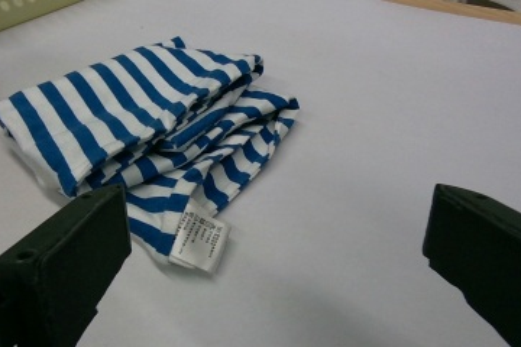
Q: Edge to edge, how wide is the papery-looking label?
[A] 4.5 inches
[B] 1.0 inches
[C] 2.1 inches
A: B
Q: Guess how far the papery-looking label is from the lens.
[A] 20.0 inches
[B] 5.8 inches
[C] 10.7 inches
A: B
